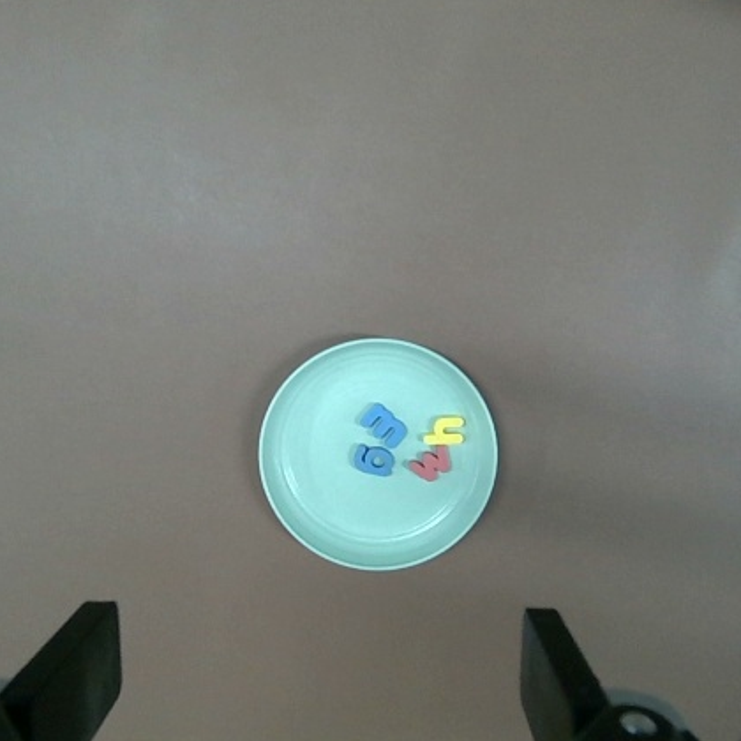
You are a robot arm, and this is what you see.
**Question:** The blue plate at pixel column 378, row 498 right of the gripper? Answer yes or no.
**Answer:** Yes

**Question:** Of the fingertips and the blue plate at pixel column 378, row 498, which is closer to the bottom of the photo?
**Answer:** The fingertips

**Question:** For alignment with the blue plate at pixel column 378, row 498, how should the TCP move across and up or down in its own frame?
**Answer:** 2.1 cm to the right, 7.7 cm down

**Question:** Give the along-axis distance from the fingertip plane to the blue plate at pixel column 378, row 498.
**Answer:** 43.0 cm

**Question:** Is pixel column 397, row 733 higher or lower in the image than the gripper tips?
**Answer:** Lower

